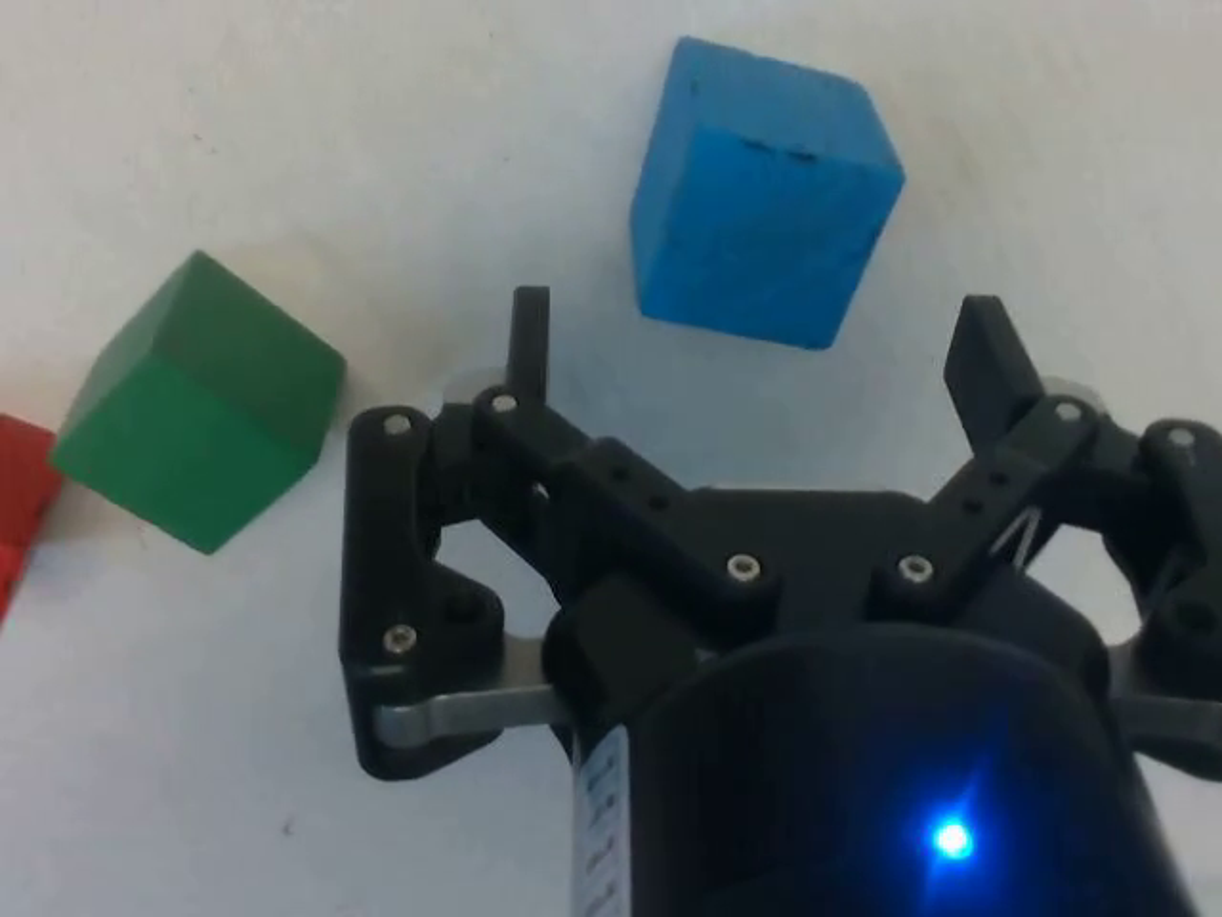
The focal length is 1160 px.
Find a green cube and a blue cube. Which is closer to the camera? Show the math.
Green cube: pixel (197, 404), depth ~ 28.8 cm
Blue cube: pixel (764, 191), depth ~ 25.4 cm
Comparison: 25.4 < 28.8
Answer: blue cube
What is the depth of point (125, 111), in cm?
29.1
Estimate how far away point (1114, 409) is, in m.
0.365
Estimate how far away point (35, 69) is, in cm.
28.3
